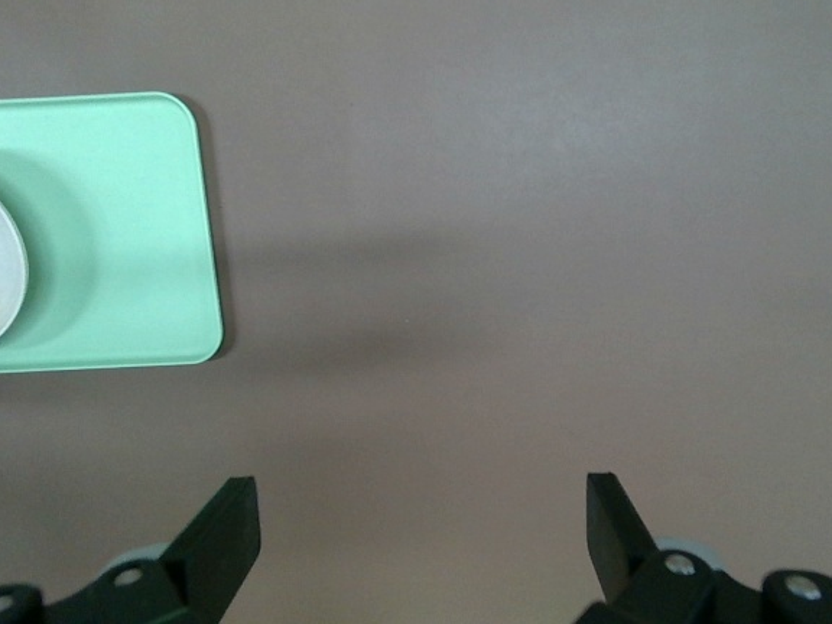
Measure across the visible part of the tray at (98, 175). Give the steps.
Physical span: about 26.8 cm
Edge pixels: (96, 96), (109, 366)
Apparent span = sqrt((109 - 96)^2 + (366 - 96)^2) = 270 px
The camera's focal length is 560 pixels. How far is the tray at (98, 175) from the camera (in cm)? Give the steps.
Distance from the camera = focal length * physical span / apparent span = 560 * 26.8 / 270 = 55.6 cm
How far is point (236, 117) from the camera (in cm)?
52.8
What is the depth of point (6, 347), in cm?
57.0
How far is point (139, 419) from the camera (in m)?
0.59
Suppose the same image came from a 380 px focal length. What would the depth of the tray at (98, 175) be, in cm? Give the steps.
Distance from the camera = focal length * physical span / apparent span = 380 * 26.8 / 270 = 37.7 cm
